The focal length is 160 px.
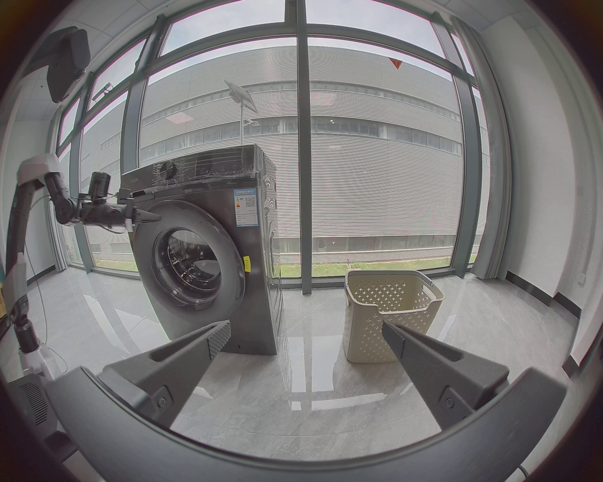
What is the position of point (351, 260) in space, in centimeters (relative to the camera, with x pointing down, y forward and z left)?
(14.2, 119.2, -36.8)

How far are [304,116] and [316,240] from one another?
2.580 ft

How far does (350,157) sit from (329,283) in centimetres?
89.3

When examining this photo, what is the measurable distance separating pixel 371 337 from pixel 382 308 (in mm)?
250

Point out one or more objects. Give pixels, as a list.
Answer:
- tall windows [377, 157]

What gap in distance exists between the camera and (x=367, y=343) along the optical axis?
1.772 feet

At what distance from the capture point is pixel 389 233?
3.707ft

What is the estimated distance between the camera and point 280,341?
72.9 cm

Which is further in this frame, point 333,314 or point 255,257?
point 333,314

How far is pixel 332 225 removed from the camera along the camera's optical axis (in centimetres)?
109.5

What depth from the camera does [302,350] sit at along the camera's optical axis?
2.228 ft

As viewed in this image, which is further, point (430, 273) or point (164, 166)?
point (430, 273)

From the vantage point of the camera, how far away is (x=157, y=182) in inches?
15.94

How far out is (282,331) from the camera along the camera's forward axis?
790mm

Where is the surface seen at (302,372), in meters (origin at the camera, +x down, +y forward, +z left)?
(0.544, 0.563, -0.004)

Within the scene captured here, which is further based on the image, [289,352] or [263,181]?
[289,352]

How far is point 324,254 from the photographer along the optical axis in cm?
116.7

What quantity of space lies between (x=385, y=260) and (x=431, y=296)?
2.191 ft
